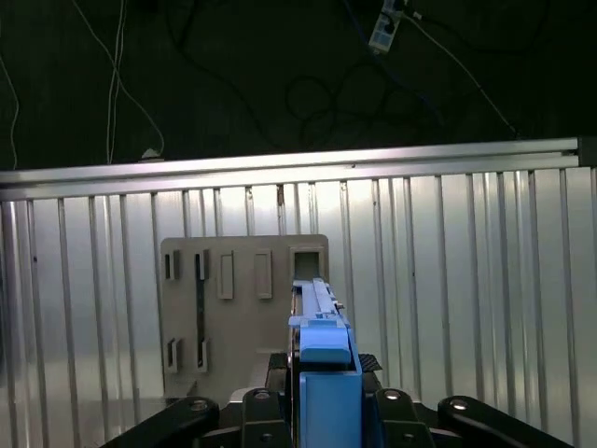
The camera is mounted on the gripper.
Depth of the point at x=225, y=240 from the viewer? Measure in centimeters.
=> 46 centimeters
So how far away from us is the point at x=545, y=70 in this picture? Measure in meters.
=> 1.30 meters
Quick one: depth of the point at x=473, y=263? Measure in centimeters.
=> 47 centimeters
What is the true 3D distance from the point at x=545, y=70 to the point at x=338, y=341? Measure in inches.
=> 62 inches
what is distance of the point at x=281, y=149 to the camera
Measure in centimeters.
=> 131 centimeters
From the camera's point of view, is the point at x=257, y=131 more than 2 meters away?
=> no
